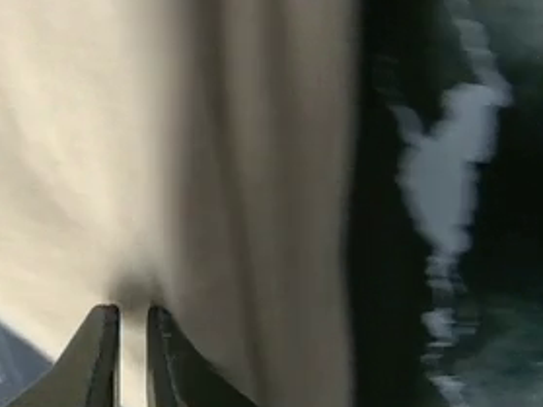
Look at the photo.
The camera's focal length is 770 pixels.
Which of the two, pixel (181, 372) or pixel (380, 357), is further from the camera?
Pixel (380, 357)

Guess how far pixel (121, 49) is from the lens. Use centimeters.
11.5 cm

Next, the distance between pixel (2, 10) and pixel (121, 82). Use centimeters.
3.3 cm

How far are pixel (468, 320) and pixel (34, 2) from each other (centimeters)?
8.7 cm

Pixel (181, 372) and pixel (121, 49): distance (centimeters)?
4.9 cm

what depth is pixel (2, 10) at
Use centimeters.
13.3 cm

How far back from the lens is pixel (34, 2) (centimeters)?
12.5 cm

